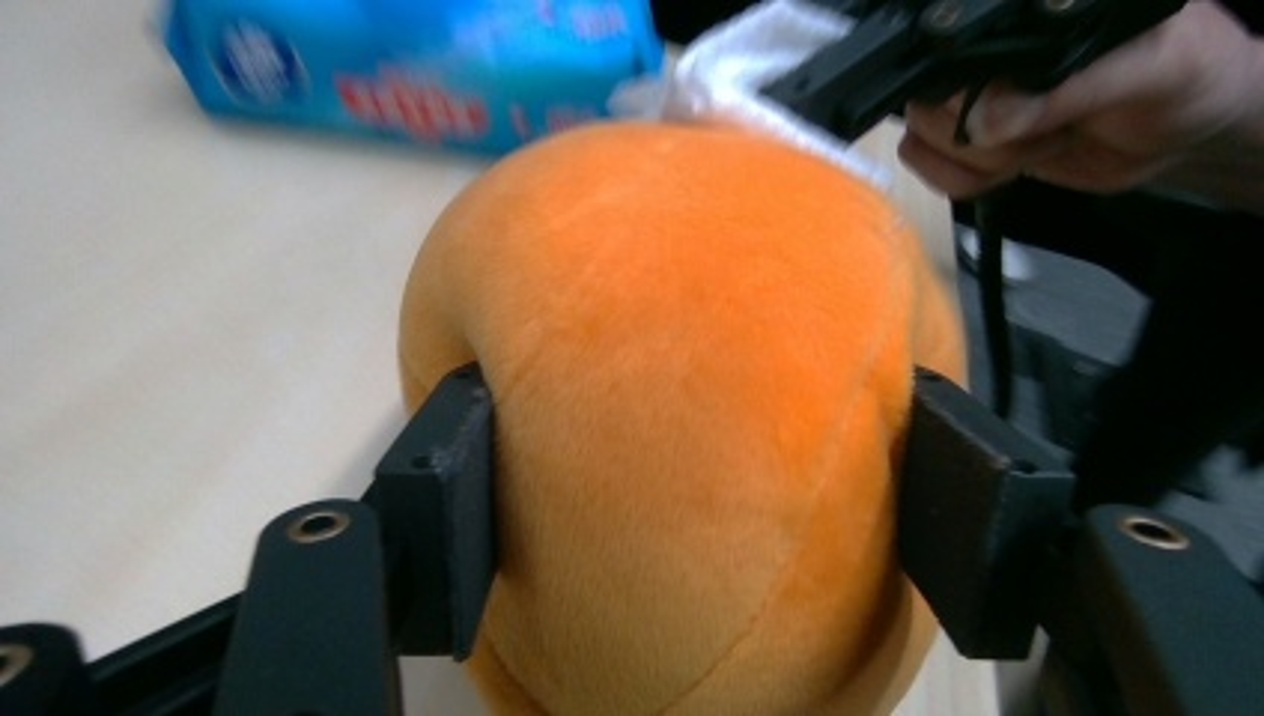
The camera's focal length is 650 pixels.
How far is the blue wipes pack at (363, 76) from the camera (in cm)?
26.9
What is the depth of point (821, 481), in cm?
7.7
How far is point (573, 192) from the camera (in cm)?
8.9
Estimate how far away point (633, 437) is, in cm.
7.7
